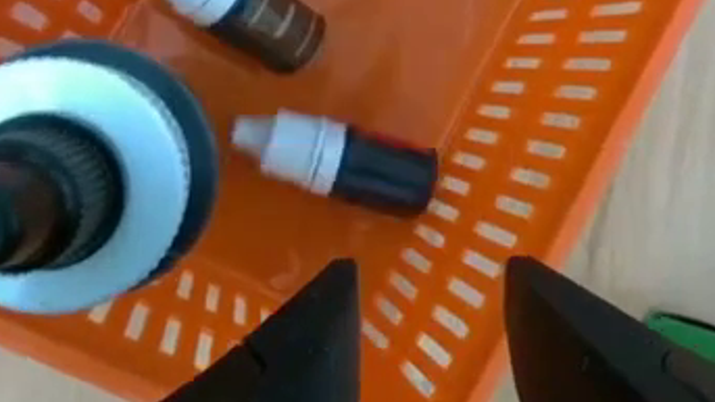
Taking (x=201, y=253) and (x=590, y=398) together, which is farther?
(x=201, y=253)

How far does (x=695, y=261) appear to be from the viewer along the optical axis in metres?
0.204

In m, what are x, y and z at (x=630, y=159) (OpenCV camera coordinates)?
(0.080, -0.012, 0.195)

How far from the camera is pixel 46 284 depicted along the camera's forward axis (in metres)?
0.070

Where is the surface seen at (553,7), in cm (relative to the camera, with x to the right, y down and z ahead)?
(5.0, -4.9, 16.9)

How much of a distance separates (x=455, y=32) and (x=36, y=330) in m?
0.121

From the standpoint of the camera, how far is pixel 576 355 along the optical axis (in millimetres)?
78

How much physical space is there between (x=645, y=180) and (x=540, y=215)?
0.251ft

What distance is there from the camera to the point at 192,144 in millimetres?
83

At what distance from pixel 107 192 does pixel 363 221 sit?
4.47 inches

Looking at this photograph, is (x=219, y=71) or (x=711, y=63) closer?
(x=219, y=71)

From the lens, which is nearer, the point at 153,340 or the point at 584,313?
the point at 584,313

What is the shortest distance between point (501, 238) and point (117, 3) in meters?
0.100

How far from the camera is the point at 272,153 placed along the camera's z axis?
0.154m

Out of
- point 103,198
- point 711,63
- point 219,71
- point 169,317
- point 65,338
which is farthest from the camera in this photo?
point 711,63

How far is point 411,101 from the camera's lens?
0.578 ft

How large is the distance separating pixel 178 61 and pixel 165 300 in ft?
0.190

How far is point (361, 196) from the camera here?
0.529 ft

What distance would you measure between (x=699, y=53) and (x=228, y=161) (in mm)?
140

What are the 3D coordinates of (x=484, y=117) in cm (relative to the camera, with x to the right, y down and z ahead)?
(3.2, -2.1, 17.1)

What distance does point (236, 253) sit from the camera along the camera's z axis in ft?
0.558

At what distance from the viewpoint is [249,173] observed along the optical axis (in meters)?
0.168

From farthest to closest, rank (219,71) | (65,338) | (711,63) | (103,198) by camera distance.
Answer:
1. (711,63)
2. (219,71)
3. (65,338)
4. (103,198)
